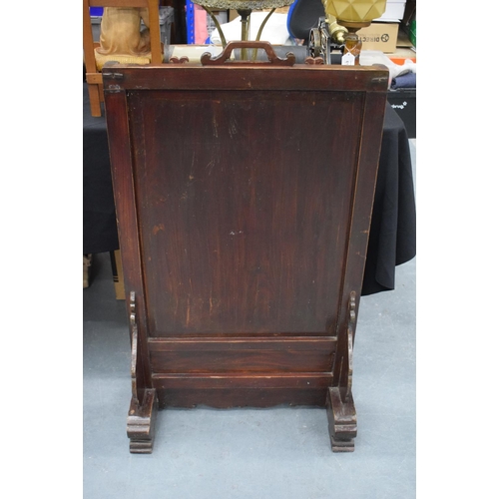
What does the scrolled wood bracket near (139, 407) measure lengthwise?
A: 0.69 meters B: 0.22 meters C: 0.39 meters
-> C
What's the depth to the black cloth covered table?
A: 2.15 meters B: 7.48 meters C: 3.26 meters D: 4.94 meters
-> A
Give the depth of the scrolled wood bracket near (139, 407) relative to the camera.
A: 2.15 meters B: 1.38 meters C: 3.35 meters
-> A
